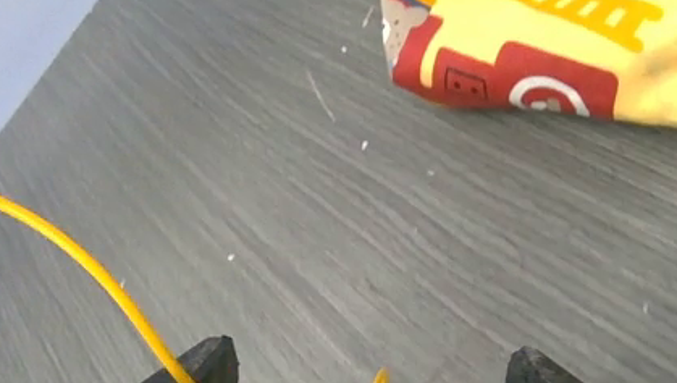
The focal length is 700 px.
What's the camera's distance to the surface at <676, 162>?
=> It's roughly 19.9 cm from the lens.
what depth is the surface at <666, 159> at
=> Depth: 20.1 cm.
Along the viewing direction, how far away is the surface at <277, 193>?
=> Roughly 29.6 cm from the viewpoint.
